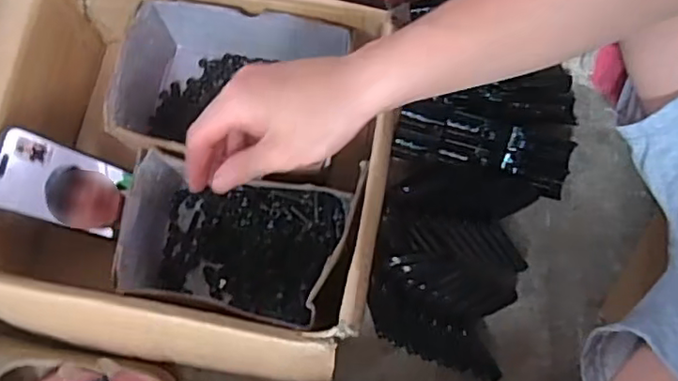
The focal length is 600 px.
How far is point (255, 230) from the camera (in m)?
0.48
